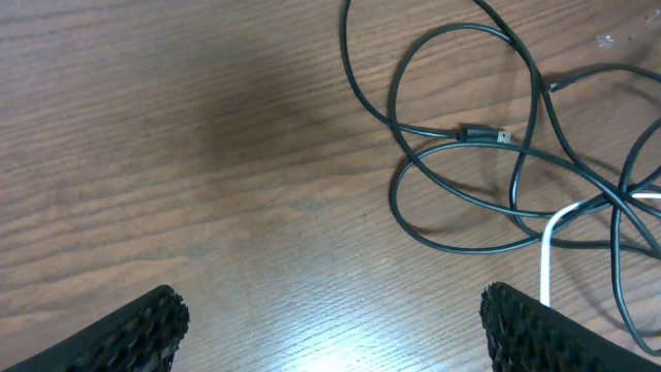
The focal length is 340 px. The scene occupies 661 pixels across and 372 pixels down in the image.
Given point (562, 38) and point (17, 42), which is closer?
point (17, 42)

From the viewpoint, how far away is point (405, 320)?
0.243 m

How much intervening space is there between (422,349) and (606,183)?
196 millimetres

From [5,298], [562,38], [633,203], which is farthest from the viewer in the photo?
[562,38]

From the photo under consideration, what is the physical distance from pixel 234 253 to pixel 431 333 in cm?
15.3

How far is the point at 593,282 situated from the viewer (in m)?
0.265

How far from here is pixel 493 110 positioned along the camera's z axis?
0.277 m

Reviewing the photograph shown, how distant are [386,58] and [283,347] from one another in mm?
233

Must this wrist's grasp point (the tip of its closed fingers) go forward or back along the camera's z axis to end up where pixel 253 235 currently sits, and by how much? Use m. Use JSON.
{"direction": "forward", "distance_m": 0.144}

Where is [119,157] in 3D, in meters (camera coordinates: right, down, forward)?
(-0.152, -0.021, 0.237)

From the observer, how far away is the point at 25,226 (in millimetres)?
223

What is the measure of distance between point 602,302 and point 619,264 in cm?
3.3

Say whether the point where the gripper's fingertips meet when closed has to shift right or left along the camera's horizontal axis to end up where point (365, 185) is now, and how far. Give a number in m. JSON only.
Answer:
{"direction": "right", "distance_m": 0.025}

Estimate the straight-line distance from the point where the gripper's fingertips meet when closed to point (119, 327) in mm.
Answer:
51

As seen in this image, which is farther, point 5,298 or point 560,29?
point 560,29

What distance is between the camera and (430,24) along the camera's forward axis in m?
0.282

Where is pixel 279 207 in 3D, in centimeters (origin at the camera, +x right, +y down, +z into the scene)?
(-3.9, 1.5, 24.5)

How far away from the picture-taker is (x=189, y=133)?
0.245 m

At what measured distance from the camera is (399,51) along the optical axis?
27.5 cm

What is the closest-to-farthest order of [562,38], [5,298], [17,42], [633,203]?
[5,298] → [17,42] → [633,203] → [562,38]

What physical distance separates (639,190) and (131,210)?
401 mm

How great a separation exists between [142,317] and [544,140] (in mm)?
308

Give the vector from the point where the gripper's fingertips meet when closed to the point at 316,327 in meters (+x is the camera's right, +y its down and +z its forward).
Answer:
(-0.011, 0.065, 0.140)

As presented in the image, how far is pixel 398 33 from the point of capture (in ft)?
0.910

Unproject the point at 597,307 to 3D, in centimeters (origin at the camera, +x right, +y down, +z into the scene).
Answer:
(20.9, 9.5, 26.2)

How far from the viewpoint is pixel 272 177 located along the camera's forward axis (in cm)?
24.8

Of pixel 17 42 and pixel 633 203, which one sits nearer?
pixel 17 42
